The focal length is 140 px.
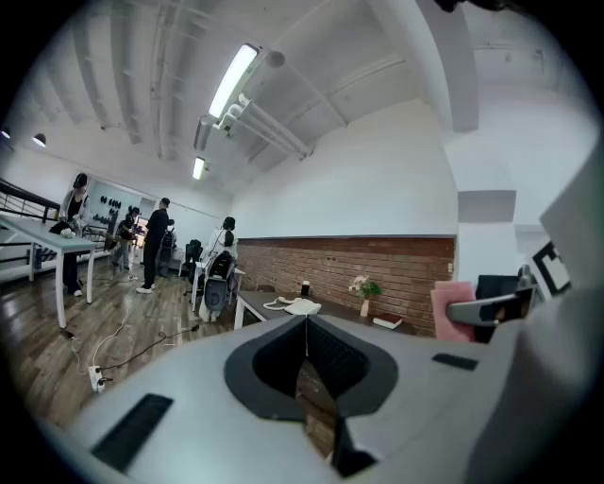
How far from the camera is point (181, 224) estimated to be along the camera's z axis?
150.63 inches

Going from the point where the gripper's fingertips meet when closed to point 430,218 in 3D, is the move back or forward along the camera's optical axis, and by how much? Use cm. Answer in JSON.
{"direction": "forward", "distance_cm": 70.0}

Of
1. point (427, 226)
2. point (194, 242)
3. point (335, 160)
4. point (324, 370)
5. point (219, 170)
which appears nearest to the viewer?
point (324, 370)

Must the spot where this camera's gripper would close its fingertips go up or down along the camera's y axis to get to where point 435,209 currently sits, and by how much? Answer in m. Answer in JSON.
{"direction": "up", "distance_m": 0.294}

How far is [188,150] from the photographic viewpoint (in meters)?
2.823

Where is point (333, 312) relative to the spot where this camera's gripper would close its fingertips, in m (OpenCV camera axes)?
(0.224, 0.492, 0.930)

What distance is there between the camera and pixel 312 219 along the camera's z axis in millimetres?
1660

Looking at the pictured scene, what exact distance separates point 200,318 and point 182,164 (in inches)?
189.90

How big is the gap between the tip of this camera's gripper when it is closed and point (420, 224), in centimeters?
113.5

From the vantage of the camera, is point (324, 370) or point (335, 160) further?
point (335, 160)

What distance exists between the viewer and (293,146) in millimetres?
1938

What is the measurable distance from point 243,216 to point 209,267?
212.0 cm

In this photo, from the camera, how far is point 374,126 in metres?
1.287

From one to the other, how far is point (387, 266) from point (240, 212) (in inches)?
153.89

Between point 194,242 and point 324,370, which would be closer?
point 324,370

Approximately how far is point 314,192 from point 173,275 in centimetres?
446.0

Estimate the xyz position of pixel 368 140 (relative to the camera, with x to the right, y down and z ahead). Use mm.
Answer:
(723, -1153, 1314)

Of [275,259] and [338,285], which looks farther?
[275,259]

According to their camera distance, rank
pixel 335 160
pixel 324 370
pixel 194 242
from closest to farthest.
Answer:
pixel 324 370 → pixel 335 160 → pixel 194 242

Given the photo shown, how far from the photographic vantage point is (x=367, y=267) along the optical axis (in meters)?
1.210

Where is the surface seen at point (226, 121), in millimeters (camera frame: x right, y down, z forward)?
(-1111, -1733, 1507)

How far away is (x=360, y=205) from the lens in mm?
1256

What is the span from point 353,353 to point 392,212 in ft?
4.019

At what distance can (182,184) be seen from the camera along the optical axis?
12.235 feet

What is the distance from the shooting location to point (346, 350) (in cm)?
6.4

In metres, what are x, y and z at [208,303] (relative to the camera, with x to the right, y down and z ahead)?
(-1.284, 0.816, 1.609)

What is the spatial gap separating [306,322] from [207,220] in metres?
5.516
